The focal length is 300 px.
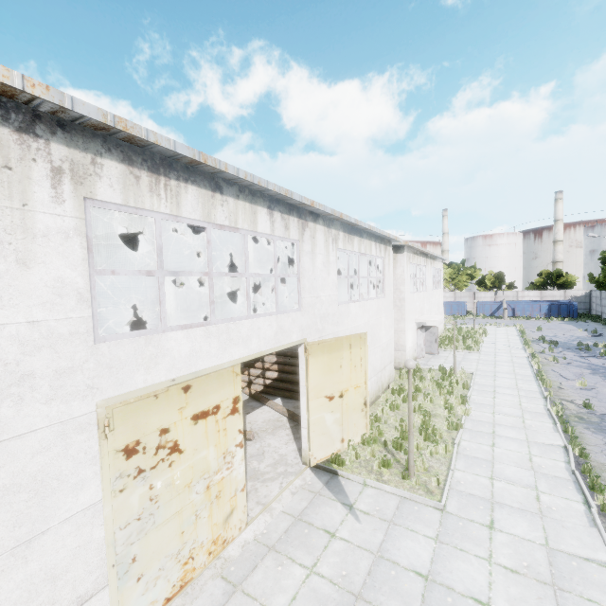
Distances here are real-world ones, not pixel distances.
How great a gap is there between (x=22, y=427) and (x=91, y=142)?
3.89 m

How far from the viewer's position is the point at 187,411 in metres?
5.64

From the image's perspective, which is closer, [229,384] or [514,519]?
[229,384]

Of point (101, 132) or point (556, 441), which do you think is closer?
point (101, 132)

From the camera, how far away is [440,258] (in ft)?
102

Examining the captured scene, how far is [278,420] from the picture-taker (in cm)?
1259

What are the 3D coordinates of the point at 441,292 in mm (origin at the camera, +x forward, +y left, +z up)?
(31906, -14607, 1147)

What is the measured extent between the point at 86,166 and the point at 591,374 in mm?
24601

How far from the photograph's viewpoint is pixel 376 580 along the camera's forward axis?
5.78 meters

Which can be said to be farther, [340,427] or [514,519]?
[340,427]

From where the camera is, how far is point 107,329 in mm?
19500

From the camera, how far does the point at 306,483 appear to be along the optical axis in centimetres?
870

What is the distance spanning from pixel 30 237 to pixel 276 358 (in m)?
13.0

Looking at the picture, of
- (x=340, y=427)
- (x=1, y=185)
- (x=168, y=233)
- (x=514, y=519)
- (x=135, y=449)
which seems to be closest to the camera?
(x=1, y=185)

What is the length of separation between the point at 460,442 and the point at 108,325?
20457mm

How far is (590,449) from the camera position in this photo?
9.95m

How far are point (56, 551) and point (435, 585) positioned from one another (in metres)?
6.28

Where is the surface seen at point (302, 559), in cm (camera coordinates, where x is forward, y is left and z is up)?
(629, 1, -532)

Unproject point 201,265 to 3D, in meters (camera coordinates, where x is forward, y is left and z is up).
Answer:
(24.94, 8.38, 3.08)

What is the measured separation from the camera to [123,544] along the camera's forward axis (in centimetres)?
469

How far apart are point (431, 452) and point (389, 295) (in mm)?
8431

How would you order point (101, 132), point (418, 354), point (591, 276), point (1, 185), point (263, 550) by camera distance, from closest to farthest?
1. point (1, 185)
2. point (101, 132)
3. point (263, 550)
4. point (418, 354)
5. point (591, 276)

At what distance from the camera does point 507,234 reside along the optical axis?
7481 cm
